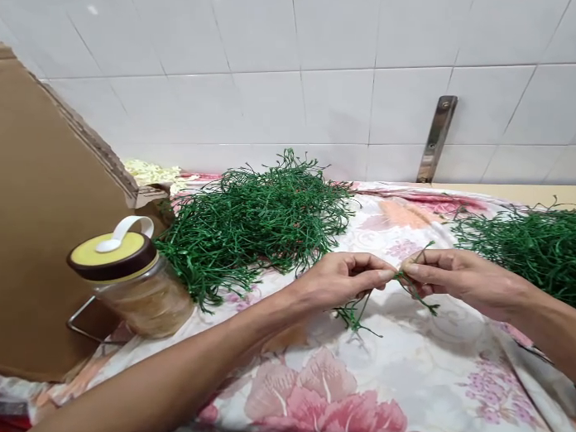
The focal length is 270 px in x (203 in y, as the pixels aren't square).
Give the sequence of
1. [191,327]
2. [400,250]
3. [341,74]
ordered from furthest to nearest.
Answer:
[341,74] > [400,250] > [191,327]

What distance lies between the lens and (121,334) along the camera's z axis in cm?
38.9

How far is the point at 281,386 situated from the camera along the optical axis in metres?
0.294

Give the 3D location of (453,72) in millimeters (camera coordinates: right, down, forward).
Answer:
(316, -362, 464)

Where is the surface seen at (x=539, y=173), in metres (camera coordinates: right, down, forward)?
(0.622, -0.138, 0.577)

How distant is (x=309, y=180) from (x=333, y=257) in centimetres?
32.5

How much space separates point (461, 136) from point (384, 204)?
278mm

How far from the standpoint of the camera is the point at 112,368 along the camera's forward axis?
344mm

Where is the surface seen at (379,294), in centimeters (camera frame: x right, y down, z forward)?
(13.2, 14.9, 37.0)

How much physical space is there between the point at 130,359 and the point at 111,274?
0.554 feet

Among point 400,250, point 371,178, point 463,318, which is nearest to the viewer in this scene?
point 463,318

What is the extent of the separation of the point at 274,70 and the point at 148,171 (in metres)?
0.467

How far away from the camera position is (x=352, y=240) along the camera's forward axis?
1.564ft

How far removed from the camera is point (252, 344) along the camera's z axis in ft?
0.907

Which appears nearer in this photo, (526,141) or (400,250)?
(400,250)

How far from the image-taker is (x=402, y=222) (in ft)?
1.649

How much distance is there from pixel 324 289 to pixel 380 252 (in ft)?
0.697

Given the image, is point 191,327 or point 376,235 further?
point 376,235

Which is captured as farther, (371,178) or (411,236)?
(371,178)

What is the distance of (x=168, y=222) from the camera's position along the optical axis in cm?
49.2

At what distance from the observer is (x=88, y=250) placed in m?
0.277

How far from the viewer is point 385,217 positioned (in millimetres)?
524

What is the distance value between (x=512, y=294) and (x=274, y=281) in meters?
0.304
